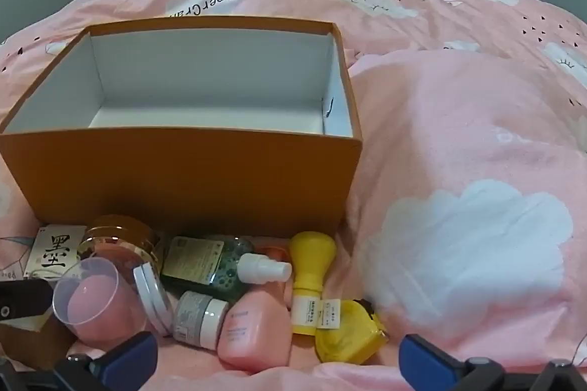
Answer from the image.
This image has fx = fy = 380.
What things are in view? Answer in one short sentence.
An open brown box, several bottles and jars, a clear plastic cup, a yellow object and parts of a gripper are seen with pink bedding.
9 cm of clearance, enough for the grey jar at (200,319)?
Yes
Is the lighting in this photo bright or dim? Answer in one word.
Dim
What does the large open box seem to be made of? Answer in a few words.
Cardboard or stiff paperboard
